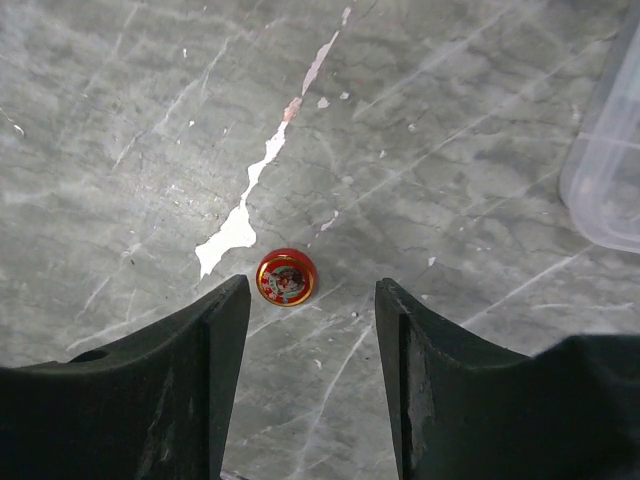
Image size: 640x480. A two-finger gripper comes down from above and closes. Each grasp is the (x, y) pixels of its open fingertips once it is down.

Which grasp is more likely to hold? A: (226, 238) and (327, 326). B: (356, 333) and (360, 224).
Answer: A

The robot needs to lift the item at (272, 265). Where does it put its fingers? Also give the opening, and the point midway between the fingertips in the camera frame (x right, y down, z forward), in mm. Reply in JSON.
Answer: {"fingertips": [[233, 263], [340, 288]], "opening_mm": 48, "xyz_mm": [-18, 17, 174]}

